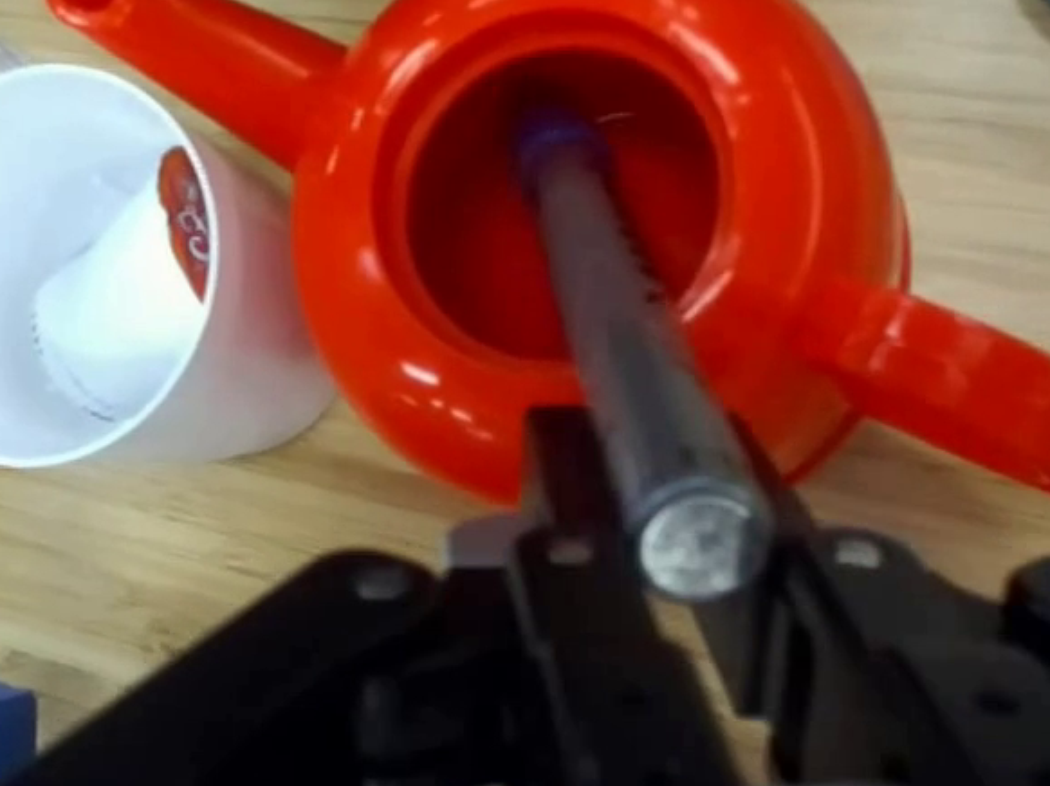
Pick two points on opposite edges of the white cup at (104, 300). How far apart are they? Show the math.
Actual size ~ 7.0 cm
Edges: (51, 465), (167, 110)
Size in the image = sqrt((167 - 51)**2 + (465 - 110)**2) = 373 px
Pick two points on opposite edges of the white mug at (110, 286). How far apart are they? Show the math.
Actual size ~ 7.0 cm
Edges: (52, 465), (168, 110)
Size in the image = sqrt((168 - 52)**2 + (465 - 110)**2) = 373 px
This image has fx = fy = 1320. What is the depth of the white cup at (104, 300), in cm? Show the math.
Depth = focal length * actual size / size in the image = 1320 * 7.0 / 373 = 24.8 cm
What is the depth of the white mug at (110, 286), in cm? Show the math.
Depth = focal length * actual size / size in the image = 1320 * 7.0 / 373 = 24.8 cm
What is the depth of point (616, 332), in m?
0.17
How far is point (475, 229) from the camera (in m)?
0.23
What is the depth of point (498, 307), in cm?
22.7
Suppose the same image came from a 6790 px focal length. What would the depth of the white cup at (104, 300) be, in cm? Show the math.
Depth = focal length * actual size / size in the image = 6790 * 7.0 / 373 = 127.4 cm
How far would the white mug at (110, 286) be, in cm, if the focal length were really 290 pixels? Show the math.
Depth = focal length * actual size / size in the image = 290 * 7.0 / 373 = 5.4 cm
